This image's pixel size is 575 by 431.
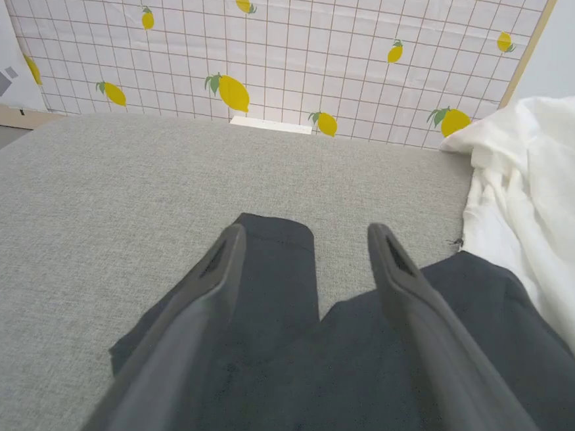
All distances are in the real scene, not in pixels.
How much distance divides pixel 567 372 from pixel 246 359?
0.151 metres

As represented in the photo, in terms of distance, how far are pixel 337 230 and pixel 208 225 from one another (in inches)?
3.62

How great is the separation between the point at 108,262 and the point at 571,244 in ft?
0.993

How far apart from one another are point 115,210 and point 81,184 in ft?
0.173

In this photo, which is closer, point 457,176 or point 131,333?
point 131,333

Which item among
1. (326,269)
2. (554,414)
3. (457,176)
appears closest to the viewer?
(554,414)

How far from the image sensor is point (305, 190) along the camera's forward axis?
10.58 inches

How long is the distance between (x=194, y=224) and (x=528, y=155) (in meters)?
0.292

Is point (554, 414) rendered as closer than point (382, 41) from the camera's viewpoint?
Yes

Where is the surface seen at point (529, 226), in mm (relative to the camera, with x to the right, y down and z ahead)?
(178, 8, 228)

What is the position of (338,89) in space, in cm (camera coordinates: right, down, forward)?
(12.9, -32.2, 80.9)

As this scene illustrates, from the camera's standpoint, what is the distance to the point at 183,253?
0.206 metres

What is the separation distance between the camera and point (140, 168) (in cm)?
28.3

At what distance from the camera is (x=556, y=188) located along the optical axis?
0.803 ft

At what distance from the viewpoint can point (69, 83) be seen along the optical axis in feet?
2.908

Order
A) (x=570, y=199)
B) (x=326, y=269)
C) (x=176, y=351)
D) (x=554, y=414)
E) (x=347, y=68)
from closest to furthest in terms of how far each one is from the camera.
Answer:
(x=176, y=351)
(x=554, y=414)
(x=326, y=269)
(x=570, y=199)
(x=347, y=68)

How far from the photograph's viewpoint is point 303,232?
0.712ft

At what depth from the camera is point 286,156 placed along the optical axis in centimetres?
31.8

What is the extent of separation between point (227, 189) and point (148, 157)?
0.307 feet

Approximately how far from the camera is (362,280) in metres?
0.199

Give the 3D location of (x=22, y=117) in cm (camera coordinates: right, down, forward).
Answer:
(-81.9, -30.2, 97.5)

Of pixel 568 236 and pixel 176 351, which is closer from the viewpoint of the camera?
pixel 176 351

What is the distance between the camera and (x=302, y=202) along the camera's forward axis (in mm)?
256
